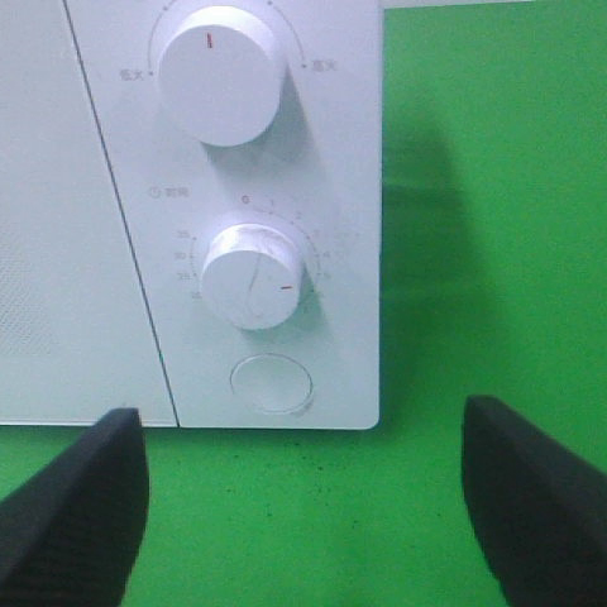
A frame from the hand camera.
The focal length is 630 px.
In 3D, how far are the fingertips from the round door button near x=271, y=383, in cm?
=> 15.5 centimetres.
